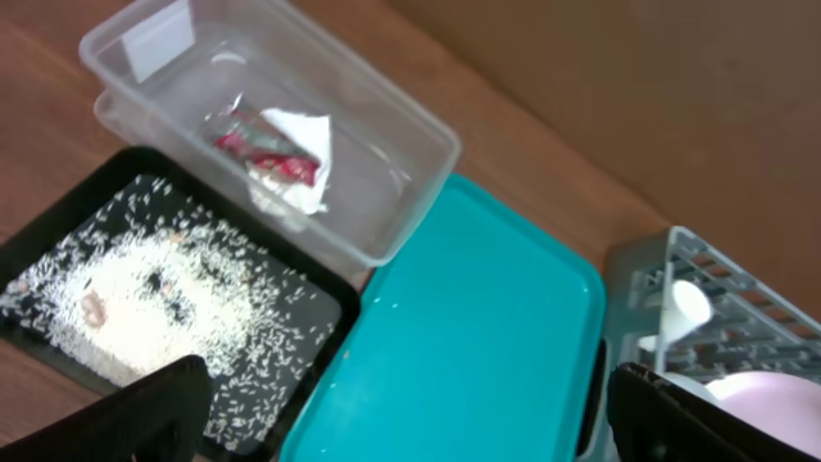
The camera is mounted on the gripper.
Find: distance between gripper tips and the black tray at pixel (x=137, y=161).
Options: 42 centimeters | 59 centimeters | 119 centimeters | 84 centimeters
42 centimeters
